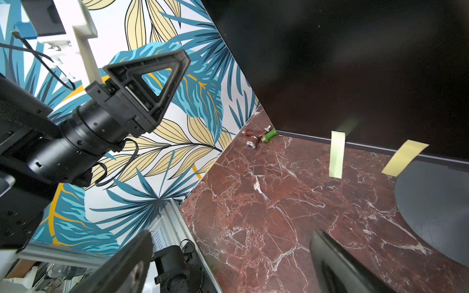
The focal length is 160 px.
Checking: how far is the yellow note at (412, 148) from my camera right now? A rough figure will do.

about 216 mm

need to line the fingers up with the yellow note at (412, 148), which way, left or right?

right

